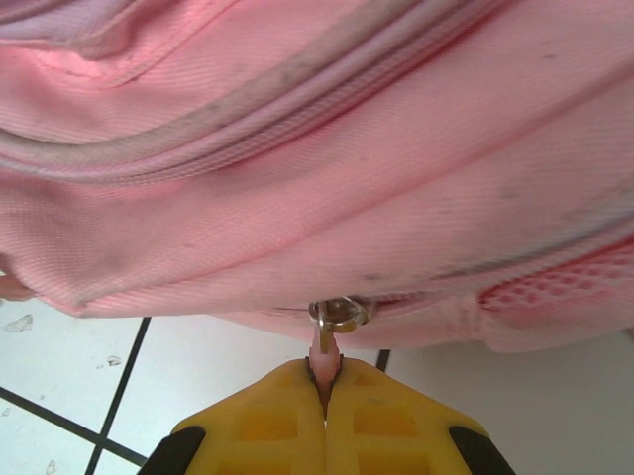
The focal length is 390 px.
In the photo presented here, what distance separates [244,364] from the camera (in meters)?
0.151

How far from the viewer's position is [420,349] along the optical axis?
138 mm

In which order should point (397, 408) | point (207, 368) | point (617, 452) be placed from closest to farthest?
1. point (397, 408)
2. point (617, 452)
3. point (207, 368)

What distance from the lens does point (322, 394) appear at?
7.6 cm

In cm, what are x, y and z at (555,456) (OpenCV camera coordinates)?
(7.4, 6.6, 12.0)

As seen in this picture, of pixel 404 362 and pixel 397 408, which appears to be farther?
pixel 404 362

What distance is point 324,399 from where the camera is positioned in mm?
75

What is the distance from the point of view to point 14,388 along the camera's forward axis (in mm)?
174

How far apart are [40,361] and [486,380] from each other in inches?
7.36

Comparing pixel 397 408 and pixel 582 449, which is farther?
pixel 582 449

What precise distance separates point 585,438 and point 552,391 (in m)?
0.015

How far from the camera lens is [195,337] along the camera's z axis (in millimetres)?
159

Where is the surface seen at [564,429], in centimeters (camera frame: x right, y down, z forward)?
(7.7, 5.9, 12.1)

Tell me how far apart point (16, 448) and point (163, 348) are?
0.257 ft

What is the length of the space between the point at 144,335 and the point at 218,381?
0.040 m

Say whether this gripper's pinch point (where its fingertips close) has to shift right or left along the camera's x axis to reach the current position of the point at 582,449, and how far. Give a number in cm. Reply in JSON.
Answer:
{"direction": "right", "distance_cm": 7.9}

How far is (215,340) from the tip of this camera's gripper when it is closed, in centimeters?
7.7

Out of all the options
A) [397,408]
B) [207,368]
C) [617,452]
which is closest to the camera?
[397,408]

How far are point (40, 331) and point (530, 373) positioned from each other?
0.671ft

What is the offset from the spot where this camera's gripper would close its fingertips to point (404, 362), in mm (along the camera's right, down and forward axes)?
(29, 8, 44)

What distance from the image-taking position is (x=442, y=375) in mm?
133

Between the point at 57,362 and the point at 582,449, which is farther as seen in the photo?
the point at 57,362

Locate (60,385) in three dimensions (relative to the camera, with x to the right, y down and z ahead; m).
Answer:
(-0.111, 0.063, 0.169)

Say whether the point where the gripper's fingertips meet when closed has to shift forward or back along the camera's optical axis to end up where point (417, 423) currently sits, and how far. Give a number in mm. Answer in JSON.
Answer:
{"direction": "back", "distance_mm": 28}

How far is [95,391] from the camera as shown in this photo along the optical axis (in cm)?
16.4

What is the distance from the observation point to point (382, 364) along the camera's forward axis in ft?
0.457

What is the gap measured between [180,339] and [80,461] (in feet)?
0.207
